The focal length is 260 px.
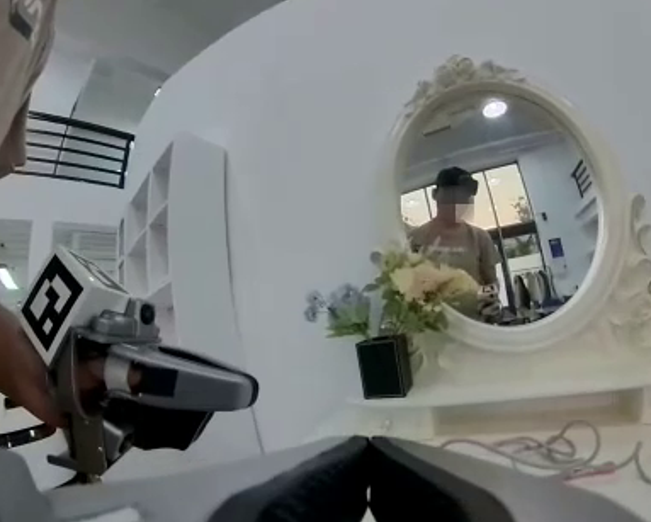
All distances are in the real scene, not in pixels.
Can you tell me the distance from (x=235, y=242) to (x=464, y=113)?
92.9 centimetres

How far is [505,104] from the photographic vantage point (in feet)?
1.68

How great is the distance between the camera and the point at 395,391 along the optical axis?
1.454 feet

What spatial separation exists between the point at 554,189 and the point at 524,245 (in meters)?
0.15

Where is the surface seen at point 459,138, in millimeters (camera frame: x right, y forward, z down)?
(321, 573, -319)

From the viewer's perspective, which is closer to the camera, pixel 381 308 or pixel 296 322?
pixel 381 308

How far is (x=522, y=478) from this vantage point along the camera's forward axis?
0.143 feet

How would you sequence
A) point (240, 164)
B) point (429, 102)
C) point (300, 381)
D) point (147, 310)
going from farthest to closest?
1. point (240, 164)
2. point (300, 381)
3. point (429, 102)
4. point (147, 310)

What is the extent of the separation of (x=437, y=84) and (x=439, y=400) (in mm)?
731

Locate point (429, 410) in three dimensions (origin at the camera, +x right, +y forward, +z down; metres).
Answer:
(0.192, 0.406, 0.282)

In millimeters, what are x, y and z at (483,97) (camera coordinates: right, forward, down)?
(376, 539, -434)

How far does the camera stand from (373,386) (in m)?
0.47

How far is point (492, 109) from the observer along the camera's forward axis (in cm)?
53.2

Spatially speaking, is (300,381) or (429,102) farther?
(300,381)

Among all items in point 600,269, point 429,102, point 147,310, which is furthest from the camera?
point 429,102

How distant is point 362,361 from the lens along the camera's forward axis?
483 millimetres

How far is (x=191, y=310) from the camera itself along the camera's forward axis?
917mm

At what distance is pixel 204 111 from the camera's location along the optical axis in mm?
1486

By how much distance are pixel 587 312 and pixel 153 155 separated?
275.0cm

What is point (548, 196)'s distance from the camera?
17.63 inches

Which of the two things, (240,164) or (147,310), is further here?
(240,164)

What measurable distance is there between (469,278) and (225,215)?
1.05 metres

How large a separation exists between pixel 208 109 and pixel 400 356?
5.629 ft
